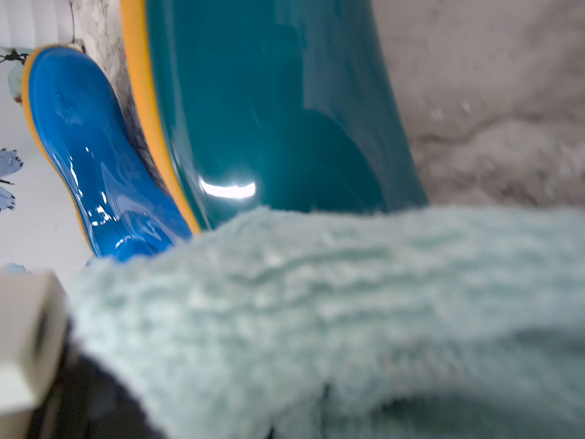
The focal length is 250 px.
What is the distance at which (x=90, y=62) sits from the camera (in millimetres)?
236

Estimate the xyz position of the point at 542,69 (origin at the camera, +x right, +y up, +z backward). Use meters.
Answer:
(0.078, 0.044, -0.077)

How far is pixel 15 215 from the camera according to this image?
17.72 inches

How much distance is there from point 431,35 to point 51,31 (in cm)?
47.4

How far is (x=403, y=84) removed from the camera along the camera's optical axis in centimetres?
10.2

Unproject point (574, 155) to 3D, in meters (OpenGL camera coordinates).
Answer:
(0.088, 0.019, -0.077)

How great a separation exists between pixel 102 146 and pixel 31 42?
0.225 metres

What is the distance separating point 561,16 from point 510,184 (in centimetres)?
4.7

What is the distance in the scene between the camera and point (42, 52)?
0.209m

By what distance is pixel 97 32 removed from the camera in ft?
0.961

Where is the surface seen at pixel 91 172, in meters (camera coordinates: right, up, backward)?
(-0.204, 0.045, -0.248)

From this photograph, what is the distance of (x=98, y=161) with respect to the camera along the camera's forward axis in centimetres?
24.7

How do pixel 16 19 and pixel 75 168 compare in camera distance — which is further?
pixel 16 19

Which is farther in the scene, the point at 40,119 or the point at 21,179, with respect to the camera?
the point at 21,179

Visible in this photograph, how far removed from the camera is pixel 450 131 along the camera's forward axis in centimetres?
9.5

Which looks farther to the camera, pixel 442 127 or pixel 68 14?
pixel 68 14

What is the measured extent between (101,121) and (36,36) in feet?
0.695

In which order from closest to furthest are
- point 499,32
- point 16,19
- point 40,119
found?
1. point 499,32
2. point 40,119
3. point 16,19

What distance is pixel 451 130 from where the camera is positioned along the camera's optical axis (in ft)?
0.312

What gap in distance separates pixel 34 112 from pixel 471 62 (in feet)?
1.047

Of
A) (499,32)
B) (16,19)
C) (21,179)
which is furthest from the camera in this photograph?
(21,179)

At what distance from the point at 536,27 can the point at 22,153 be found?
2.206 feet

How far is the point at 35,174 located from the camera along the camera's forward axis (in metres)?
0.456
